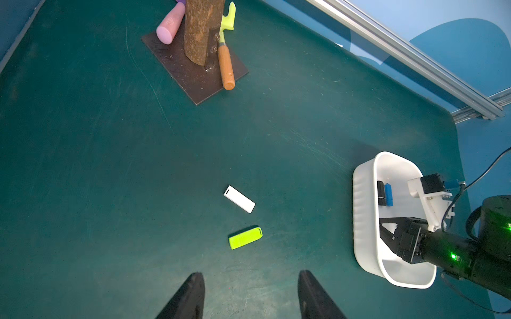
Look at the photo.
With respect to the gripper tips, the lateral displacement of the brown base plate @ column 199, row 82 is 9.6 cm left.
Looking down the gripper's axis, the fingertips are behind the brown base plate @ column 199, row 82 by 29.0 cm.
The up/down offset of the pink cylinder @ column 167, row 28 from the tool axis, in the tool frame, is 14.5 cm up.
In the photo, the pink cylinder @ column 167, row 28 is found to the left of the gripper.
The forward distance from the fingertips along the gripper's pointing direction to the pink cylinder @ column 167, row 28 is 29.3 cm.
